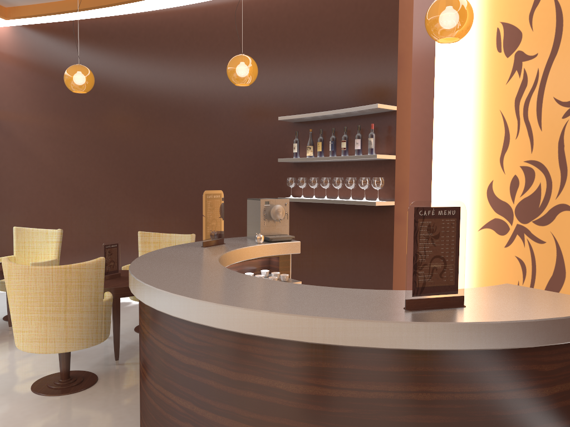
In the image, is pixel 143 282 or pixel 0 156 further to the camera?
pixel 0 156

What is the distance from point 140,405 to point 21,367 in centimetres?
204

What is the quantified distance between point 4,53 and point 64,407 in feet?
19.2

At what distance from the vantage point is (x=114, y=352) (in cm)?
421

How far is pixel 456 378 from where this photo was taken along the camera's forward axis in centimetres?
177

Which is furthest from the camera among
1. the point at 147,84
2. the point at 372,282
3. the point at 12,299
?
the point at 147,84

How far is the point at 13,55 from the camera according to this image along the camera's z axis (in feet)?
23.5

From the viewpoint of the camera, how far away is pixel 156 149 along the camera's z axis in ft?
21.4

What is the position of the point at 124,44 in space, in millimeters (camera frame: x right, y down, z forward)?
(-2153, -2265, 6619)

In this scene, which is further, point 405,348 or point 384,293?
point 384,293

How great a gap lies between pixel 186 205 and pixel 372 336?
4.95 m

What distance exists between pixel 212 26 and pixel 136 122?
1634 mm

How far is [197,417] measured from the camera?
83.2 inches

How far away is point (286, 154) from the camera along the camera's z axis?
5.56 m

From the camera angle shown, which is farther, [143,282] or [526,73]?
[526,73]

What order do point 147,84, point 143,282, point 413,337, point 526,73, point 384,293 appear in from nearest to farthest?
1. point 413,337
2. point 384,293
3. point 143,282
4. point 526,73
5. point 147,84

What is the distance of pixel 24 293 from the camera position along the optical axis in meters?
3.44

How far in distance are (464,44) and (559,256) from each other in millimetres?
2194

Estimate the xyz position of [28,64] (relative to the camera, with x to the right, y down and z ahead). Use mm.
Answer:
(-3692, -2148, 7094)

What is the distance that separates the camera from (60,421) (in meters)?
3.24

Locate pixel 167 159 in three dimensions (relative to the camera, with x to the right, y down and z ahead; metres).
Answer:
(-1.54, -0.71, 6.48)

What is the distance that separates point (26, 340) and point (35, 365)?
0.87 m

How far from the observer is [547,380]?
1847 mm
